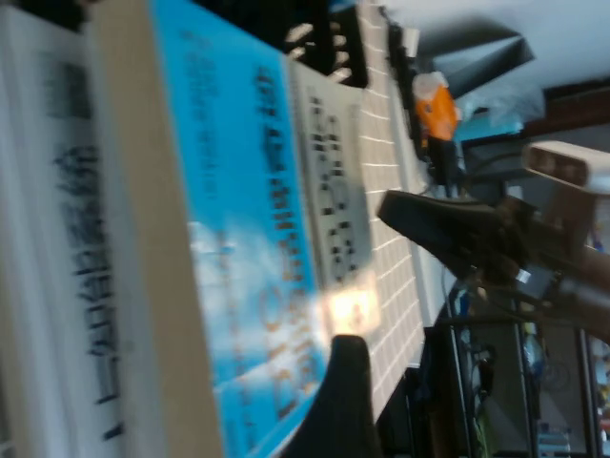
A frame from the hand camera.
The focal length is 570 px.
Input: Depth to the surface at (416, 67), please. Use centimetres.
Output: It's 105.6 centimetres away.
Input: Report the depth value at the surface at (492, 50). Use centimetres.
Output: It's roughly 108.0 centimetres from the lens.
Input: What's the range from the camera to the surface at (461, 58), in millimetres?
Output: That's 1110 millimetres.
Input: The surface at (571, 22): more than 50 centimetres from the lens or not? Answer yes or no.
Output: yes
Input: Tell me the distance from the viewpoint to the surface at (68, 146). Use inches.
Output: The depth is 8.5 inches.
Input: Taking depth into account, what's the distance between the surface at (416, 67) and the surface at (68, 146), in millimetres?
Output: 933 millimetres
